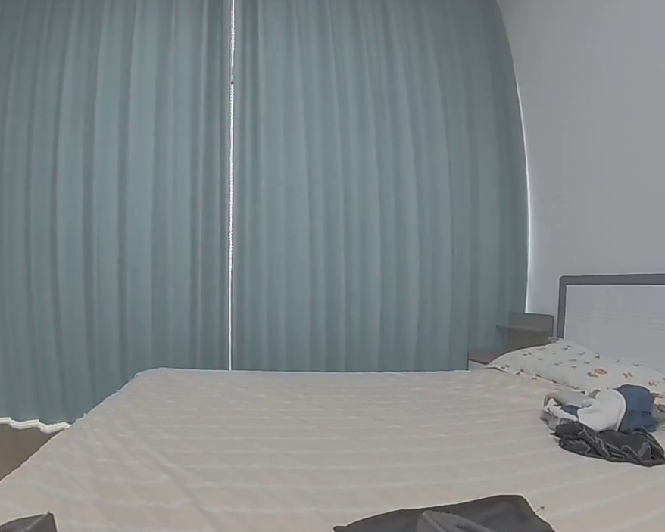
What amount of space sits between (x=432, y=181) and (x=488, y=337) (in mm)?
934

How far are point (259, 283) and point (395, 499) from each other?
1.480 metres

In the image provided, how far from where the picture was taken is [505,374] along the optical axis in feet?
5.442

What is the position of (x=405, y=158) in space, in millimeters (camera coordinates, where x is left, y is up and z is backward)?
(-402, 580, -2165)

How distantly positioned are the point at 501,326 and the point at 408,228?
2.652 feet

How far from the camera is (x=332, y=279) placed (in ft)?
6.688

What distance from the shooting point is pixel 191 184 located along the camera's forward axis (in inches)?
75.05

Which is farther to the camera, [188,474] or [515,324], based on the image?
[515,324]

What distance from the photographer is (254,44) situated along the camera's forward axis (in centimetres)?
202.9

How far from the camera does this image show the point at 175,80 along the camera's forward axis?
192.4cm

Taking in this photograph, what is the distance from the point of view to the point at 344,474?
0.672 metres

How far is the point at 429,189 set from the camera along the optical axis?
85.98 inches

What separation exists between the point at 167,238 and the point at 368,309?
1.098 m

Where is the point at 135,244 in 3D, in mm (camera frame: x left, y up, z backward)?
(975, 134, -1820)

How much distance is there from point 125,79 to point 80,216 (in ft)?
2.616

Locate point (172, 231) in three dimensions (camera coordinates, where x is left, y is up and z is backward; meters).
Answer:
(0.791, 0.192, -1.869)

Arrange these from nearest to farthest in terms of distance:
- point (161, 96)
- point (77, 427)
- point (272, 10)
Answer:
1. point (77, 427)
2. point (161, 96)
3. point (272, 10)

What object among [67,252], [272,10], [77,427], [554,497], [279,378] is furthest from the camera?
[272,10]

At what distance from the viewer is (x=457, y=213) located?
87.33 inches

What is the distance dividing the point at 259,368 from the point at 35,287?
50.46 inches

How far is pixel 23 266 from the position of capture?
166.5 centimetres

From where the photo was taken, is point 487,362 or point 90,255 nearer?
point 90,255
